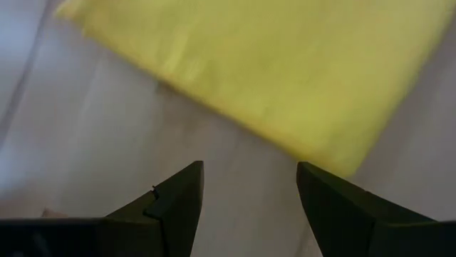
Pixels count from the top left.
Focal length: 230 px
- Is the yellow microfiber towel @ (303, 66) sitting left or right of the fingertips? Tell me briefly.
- Right, I think.
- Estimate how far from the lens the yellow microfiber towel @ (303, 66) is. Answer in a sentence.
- The depth is 0.142 meters.
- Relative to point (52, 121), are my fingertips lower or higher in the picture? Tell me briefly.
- The fingertips are lower in the picture.
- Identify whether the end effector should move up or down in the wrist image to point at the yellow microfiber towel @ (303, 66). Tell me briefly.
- Up from the camera's view.
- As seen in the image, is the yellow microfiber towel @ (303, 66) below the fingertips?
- No.
